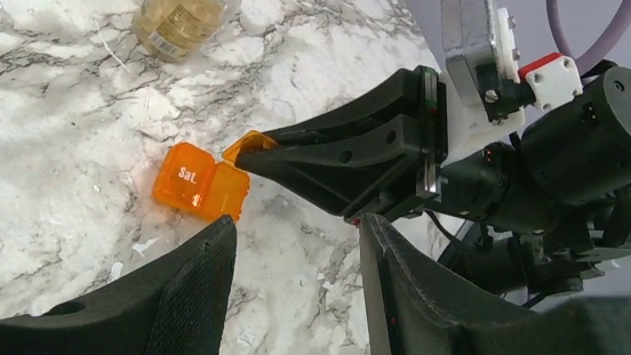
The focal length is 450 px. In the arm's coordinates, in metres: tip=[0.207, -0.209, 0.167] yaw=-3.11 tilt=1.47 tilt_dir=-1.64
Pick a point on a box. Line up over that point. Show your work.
Box: pixel (184, 178)
Where the gripper would land: (109, 311)
Error right in the picture ≈ 0.019 m
Error up in the picture ≈ 0.080 m
Picture right, in the arm's axes = (cos(yaw), sin(yaw)) = (cos(-3.11), sin(-3.11)) = (-1.000, -0.032)
Picture up, in the arm's axes = (-sin(yaw), cos(yaw)) = (0.032, -1.000)
Move = error right × picture right + error up × picture up = 0.019 × (-1.000, -0.032) + 0.080 × (0.032, -1.000) = (-0.016, -0.081) m
Goal = tip + move = (0.207, -0.209) + (-0.016, -0.081) = (0.191, -0.290) m
Length of the move = √((-0.016)² + (-0.081)²) = 0.083 m
Lined up already (within 0.02 m)? 0.083 ≥ 0.02, so no
